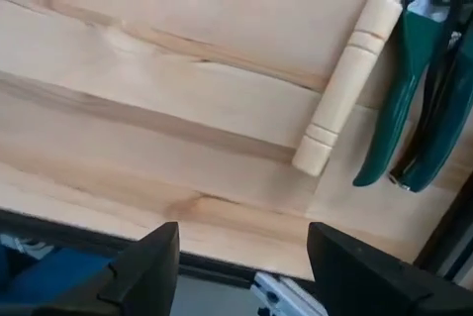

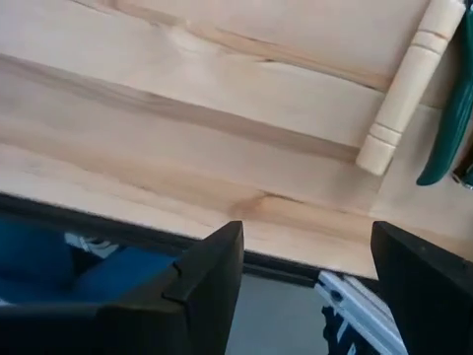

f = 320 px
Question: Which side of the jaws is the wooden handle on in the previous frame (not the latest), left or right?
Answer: Right.

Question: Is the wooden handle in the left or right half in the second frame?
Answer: Right.

